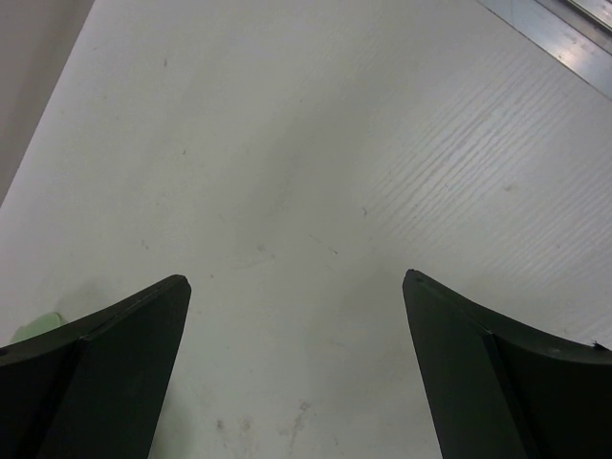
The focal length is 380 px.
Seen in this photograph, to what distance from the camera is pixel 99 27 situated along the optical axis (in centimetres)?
40.2

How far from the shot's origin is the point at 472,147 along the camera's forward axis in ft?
0.760

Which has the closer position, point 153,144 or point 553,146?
point 553,146

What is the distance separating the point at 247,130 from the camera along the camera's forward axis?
1.022ft

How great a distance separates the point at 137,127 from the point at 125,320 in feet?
1.088

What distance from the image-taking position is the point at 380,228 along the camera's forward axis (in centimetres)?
26.1

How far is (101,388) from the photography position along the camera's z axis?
0.286 ft

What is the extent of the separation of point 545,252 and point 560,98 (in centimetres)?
8.7

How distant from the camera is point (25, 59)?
41.8 cm

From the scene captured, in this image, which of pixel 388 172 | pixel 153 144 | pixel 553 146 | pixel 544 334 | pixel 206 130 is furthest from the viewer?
pixel 153 144

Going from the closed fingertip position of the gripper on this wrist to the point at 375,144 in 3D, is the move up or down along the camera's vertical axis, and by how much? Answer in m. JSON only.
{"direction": "up", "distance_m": 0.080}

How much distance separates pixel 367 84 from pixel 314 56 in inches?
1.98

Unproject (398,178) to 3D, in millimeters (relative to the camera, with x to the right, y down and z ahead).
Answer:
(61, -37, 254)

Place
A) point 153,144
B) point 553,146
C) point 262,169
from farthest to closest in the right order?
point 153,144 > point 262,169 > point 553,146

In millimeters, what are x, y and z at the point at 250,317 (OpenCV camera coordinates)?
(-49, 72, 317)

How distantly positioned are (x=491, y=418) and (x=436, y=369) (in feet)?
0.111

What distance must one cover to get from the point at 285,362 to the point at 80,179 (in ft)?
1.049

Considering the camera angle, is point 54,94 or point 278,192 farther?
point 54,94

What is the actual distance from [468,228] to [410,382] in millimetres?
112

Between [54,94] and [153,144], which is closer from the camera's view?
[153,144]

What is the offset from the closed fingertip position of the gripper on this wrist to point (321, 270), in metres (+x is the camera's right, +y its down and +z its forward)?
(0.016, 0.009, 0.134)

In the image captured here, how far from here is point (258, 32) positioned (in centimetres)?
30.3

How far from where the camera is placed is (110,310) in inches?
4.09

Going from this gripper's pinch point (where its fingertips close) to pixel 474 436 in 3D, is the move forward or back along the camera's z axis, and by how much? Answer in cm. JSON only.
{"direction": "back", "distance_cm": 6.4}

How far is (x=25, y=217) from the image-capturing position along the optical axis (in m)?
0.492

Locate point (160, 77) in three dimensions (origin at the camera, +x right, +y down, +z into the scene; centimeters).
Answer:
(-14.2, -14.9, 35.9)

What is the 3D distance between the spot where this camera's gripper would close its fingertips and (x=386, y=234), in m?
0.126
